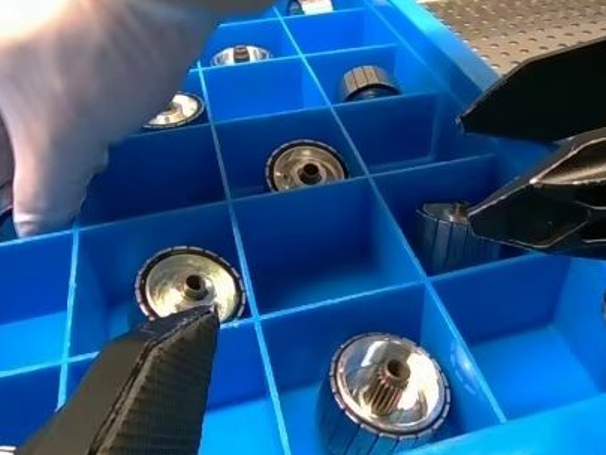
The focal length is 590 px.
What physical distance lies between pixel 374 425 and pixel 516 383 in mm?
59

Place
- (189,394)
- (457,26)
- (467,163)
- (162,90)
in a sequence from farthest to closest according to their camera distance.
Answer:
(457,26), (467,163), (162,90), (189,394)

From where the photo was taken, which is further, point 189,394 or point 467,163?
point 467,163

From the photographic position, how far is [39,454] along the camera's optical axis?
0.066 m

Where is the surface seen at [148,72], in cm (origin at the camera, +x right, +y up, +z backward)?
(-4.2, 4.2, -16.7)

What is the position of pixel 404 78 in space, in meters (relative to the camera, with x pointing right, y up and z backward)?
(0.051, 0.074, -0.292)

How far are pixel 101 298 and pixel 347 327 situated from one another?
0.088m

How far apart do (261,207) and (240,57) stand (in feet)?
0.435

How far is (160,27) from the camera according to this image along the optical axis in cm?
15.5

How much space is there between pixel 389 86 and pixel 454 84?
0.117 feet

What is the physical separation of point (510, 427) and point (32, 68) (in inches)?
5.86

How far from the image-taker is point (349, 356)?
0.167 meters

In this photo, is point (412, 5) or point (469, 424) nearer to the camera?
point (469, 424)

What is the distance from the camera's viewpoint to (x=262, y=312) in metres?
0.212

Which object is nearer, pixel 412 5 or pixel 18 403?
pixel 18 403

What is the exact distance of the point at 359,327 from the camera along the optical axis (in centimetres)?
17.6

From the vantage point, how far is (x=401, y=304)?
173mm

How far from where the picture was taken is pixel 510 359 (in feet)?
0.623

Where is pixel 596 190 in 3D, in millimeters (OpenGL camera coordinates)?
(56, 7, -109)

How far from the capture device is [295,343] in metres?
0.175

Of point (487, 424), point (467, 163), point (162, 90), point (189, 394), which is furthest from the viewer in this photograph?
point (467, 163)

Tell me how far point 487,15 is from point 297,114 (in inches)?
10.10

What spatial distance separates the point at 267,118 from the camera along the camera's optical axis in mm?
251
